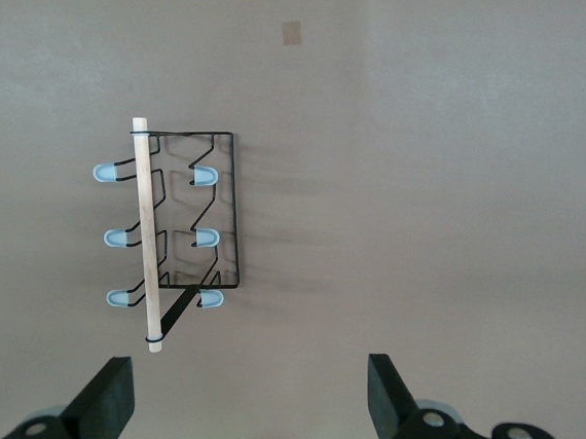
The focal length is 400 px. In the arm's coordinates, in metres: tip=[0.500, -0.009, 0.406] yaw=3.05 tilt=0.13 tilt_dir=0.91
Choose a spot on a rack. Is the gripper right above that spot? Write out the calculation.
Rack: pixel (228, 208)
Spot straight below the gripper: (291, 197)
Error right in the image ≈ -0.090 m
Error up in the image ≈ -0.013 m
Image right, in the arm's axes = (cos(yaw), sin(yaw)) = (cos(3.05), sin(3.05)) = (-0.996, 0.091)
Image up, in the arm's axes = (-sin(yaw), cos(yaw)) = (-0.091, -0.996)
Move = error right × image right + error up × image up = -0.090 × (-0.996, 0.091) + (-0.013) × (-0.091, -0.996) = (0.091, 0.005) m
Goal = tip + move = (0.500, -0.009) + (0.091, 0.005) = (0.591, -0.004) m
Distance to move = √(0.091² + 0.005²) = 0.091 m
Lined up (within 0.02 m)? 0.091 ≥ 0.02, so no
